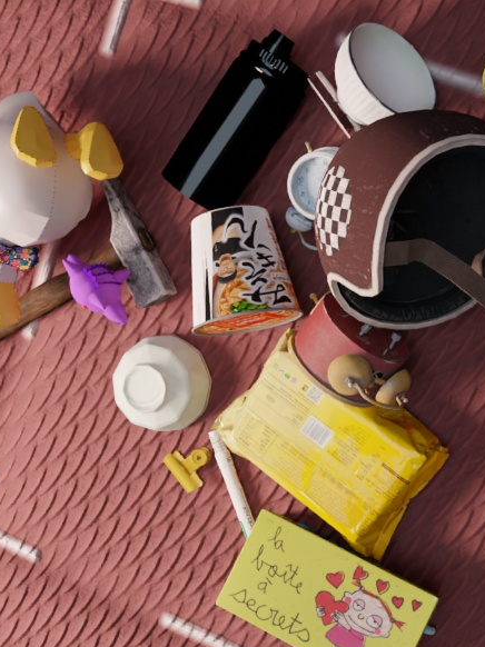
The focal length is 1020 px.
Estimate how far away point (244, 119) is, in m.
1.08
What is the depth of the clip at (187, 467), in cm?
121.1
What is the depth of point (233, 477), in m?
1.19
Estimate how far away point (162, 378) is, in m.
1.16
